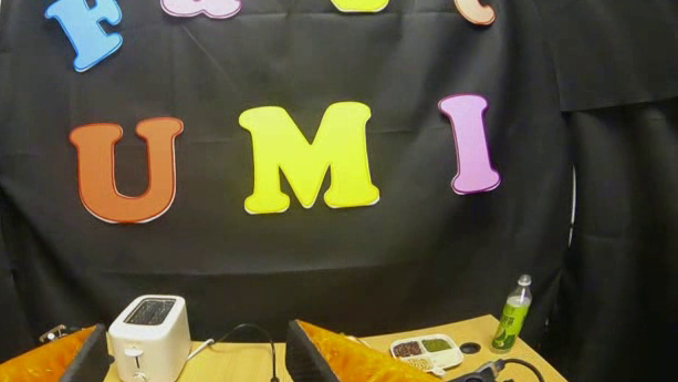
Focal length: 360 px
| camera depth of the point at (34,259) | 66 cm |
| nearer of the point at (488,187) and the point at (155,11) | the point at (155,11) |
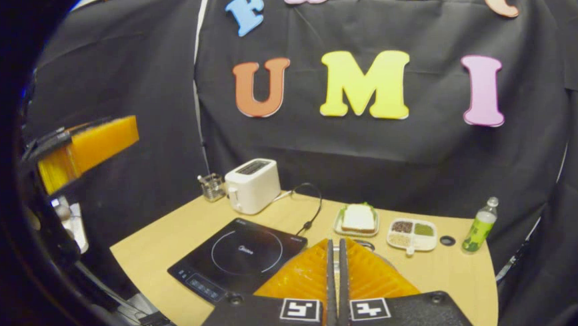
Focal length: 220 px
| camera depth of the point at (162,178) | 96 cm |
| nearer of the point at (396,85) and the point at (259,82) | the point at (396,85) |
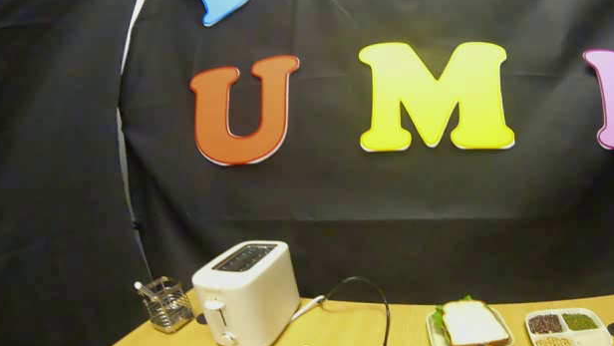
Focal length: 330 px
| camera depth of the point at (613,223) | 45 cm |
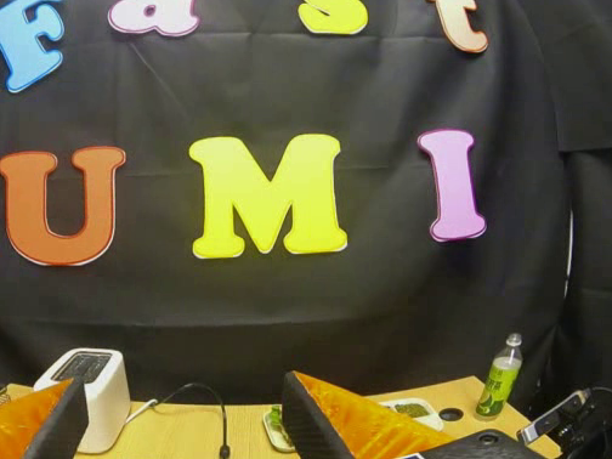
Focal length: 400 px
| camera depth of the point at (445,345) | 89 cm |
